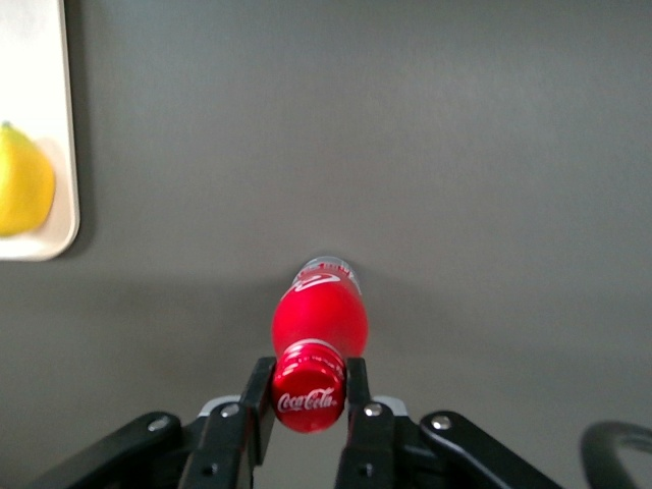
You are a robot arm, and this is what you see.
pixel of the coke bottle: x=318, y=315
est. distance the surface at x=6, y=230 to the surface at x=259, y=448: 11 inches.
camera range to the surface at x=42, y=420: 13 inches.
